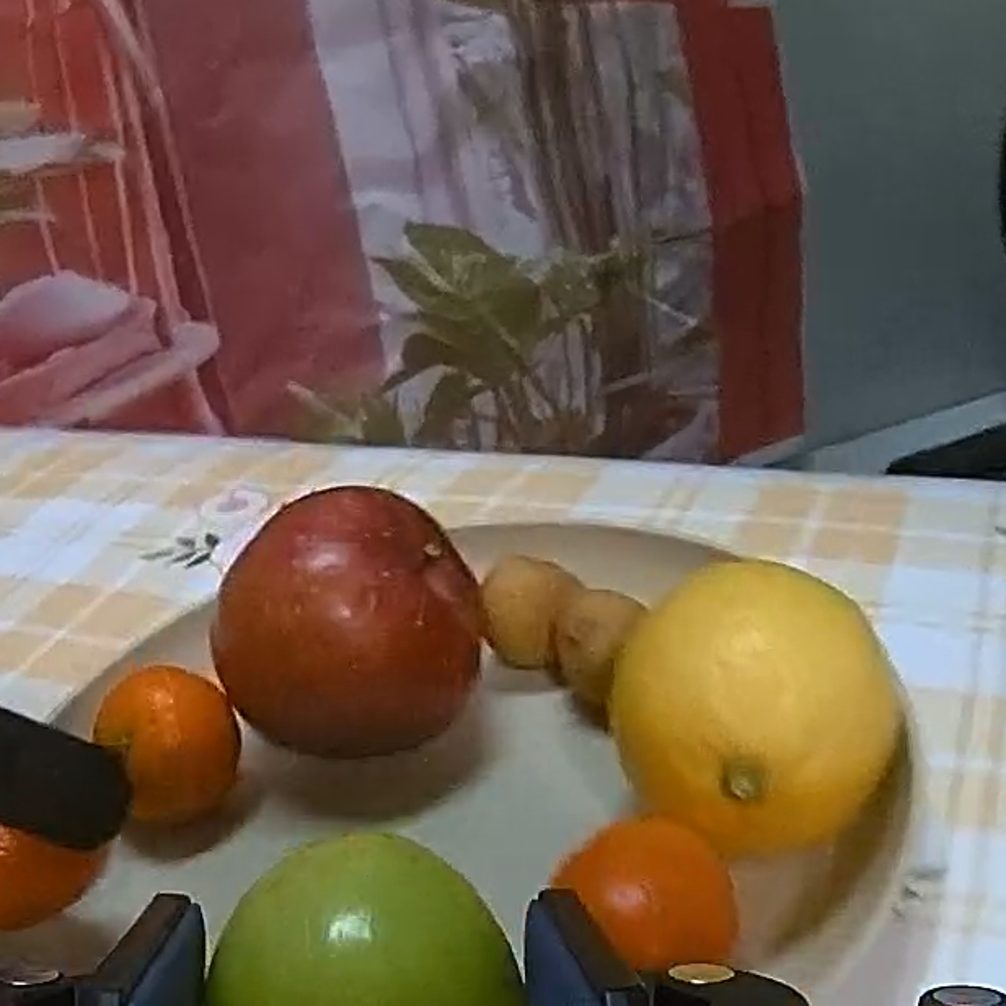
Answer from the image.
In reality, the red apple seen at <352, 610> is 60 mm wide.
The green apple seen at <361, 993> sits 131 mm from the camera.
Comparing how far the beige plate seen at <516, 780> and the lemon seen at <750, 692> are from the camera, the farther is the beige plate.
